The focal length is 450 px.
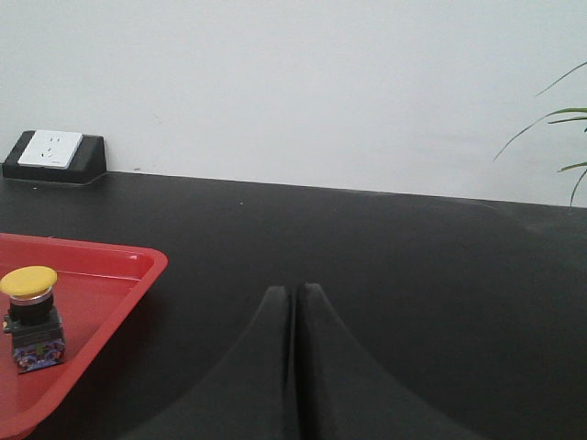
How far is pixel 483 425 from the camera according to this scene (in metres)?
0.345

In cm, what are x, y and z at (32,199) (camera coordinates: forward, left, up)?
(72.2, 40.6, 1.1)

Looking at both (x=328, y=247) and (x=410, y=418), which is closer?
(x=410, y=418)

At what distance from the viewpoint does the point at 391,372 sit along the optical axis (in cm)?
39.2

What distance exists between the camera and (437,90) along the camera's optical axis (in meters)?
0.812

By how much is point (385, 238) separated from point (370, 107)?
11.13 inches

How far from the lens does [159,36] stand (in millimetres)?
798

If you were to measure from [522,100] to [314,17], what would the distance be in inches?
15.54

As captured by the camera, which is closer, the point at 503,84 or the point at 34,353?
the point at 34,353

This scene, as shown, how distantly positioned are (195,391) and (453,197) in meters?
0.858

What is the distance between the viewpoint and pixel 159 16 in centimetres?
78.5

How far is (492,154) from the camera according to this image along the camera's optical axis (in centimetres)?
84.8

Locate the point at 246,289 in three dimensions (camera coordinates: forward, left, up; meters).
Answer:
(0.500, 0.050, -0.091)

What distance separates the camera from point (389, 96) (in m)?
0.818

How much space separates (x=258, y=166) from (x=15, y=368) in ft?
1.875

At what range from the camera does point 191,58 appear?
0.808m

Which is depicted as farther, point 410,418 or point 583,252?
point 583,252

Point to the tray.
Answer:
(110, 302)
